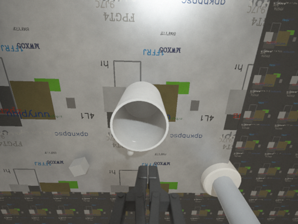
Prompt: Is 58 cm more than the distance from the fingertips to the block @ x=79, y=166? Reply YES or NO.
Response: YES

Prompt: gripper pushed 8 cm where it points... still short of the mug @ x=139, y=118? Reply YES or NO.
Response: YES

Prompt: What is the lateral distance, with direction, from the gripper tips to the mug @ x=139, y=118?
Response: left: 1.8 cm

